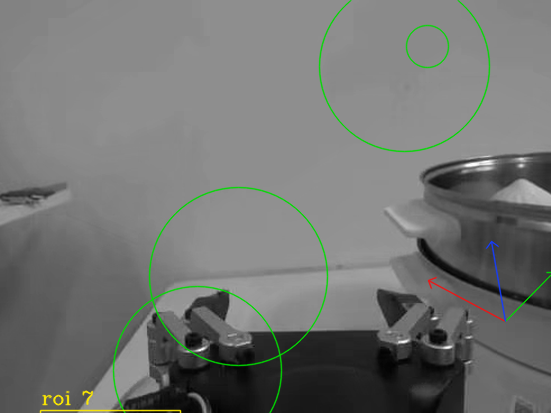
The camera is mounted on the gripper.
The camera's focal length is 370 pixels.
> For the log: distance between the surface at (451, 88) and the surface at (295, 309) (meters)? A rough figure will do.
0.45 m
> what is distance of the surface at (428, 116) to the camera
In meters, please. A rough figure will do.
0.63 m
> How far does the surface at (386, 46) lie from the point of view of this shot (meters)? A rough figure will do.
0.60 m
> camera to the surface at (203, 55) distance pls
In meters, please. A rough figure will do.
0.63 m
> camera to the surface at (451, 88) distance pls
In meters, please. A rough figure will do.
0.61 m
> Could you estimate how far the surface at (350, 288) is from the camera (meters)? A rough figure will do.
0.62 m
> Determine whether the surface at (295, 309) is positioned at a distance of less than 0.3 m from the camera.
no
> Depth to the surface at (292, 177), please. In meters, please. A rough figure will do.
0.67 m
